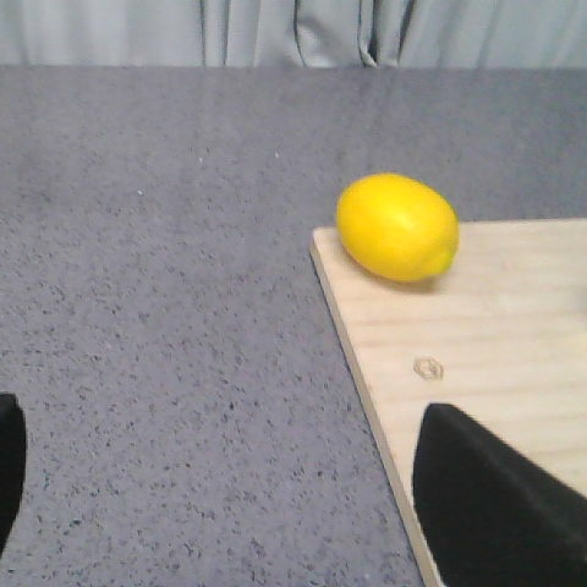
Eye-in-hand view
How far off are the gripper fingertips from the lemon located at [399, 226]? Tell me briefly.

About 29.1 centimeters straight-line.

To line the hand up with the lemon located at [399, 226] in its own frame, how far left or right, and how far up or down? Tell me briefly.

Shift 11.3 centimeters right and 3.6 centimeters down.

